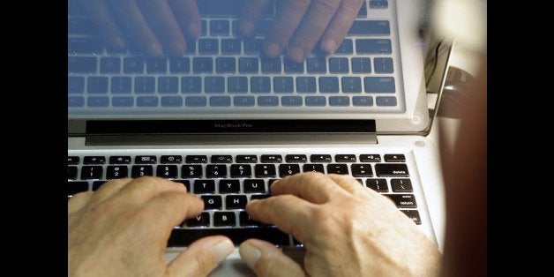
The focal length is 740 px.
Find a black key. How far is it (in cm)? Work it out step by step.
Position in the image: (228, 232)
Edges: (171, 232), (288, 235)
Size in the image = sqrt((288 - 171)**2 + (235 - 232)**2) = 117 px
Real size ~ 8.3 cm
Depth = focal length * real size / size in the image = 740 * 8.3 / 117 = 52.5 cm
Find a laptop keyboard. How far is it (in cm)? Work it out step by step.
Position in the image: (242, 184)
Edges: (67, 184), (411, 187)
Size in the image = sqrt((411 - 67)**2 + (187 - 184)**2) = 344 px
Real size ~ 26.5 cm
Depth = focal length * real size / size in the image = 740 * 26.5 / 344 = 57.0 cm
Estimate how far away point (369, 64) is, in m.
0.608
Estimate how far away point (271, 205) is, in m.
0.528
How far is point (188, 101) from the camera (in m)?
0.601
